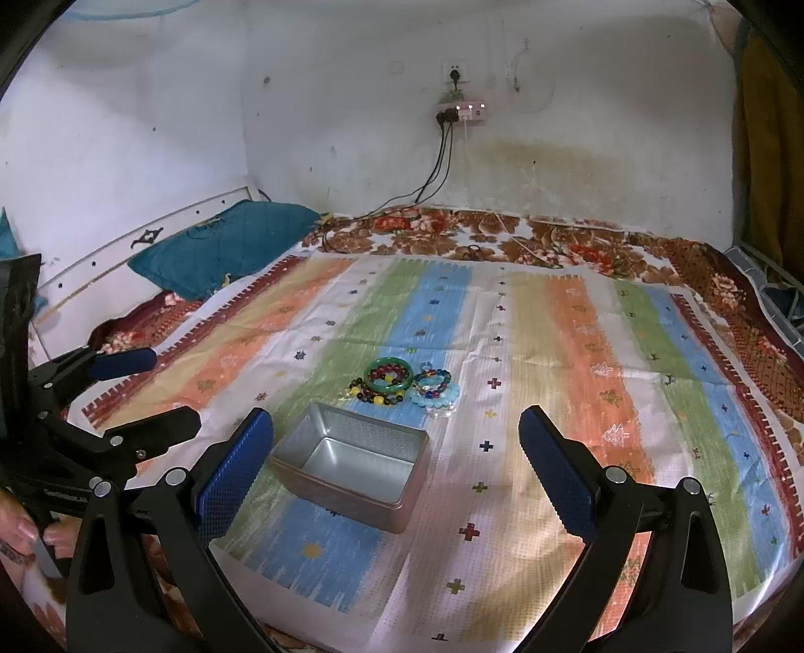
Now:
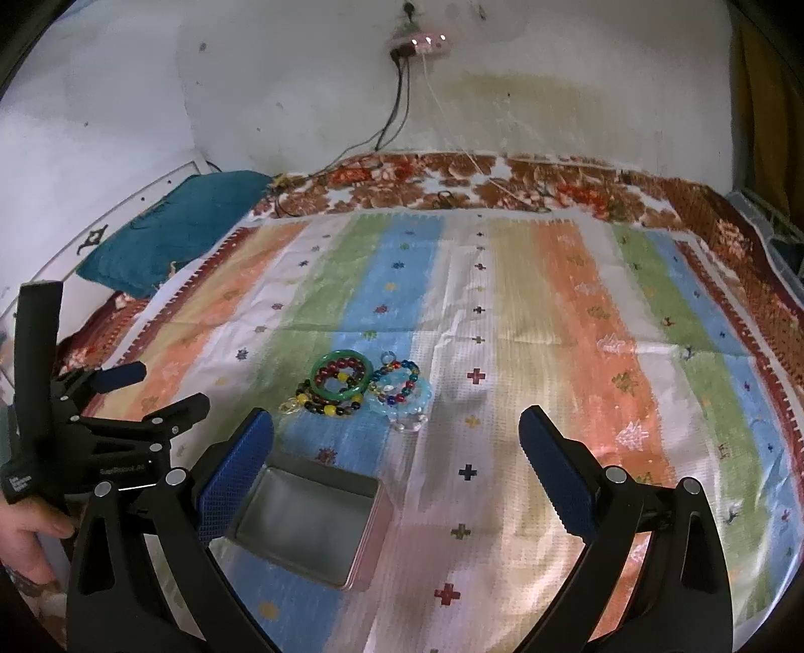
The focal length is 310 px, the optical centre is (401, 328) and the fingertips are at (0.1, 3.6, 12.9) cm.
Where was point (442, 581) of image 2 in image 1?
[465, 522]
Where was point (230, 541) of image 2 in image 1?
[285, 491]
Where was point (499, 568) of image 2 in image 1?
[509, 516]
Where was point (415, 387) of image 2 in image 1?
[447, 388]
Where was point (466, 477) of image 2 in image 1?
[485, 449]
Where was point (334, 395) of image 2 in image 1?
[383, 388]
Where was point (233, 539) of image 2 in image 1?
[290, 488]
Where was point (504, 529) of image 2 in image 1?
[514, 488]
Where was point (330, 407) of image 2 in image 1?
[379, 398]
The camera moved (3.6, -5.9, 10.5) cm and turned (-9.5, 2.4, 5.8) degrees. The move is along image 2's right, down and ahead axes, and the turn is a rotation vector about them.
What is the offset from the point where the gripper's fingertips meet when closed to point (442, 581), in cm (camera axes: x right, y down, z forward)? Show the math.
In image 1: (465, 522)
Lens distortion: too large to triangulate
Depth by eye ≈ 18.2 cm
Right of the camera ≈ 3.3 cm
Down from the camera ≈ 20.1 cm
Offset = (right, down, depth) − fingertips = (3.3, 20.1, 18.2) − (0.1, 3.6, 12.9) = (3.2, 16.5, 5.3) cm
Between the fingers? no
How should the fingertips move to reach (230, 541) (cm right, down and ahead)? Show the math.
In image 1: (285, 491)
Lens distortion: too large to triangulate
Depth by eye ≈ 21.2 cm
Right of the camera ≈ -16.5 cm
Down from the camera ≈ 20.6 cm
Offset = (right, down, depth) − fingertips = (-16.5, 20.6, 21.2) − (0.1, 3.6, 12.9) = (-16.6, 17.0, 8.3) cm
Between the fingers? no
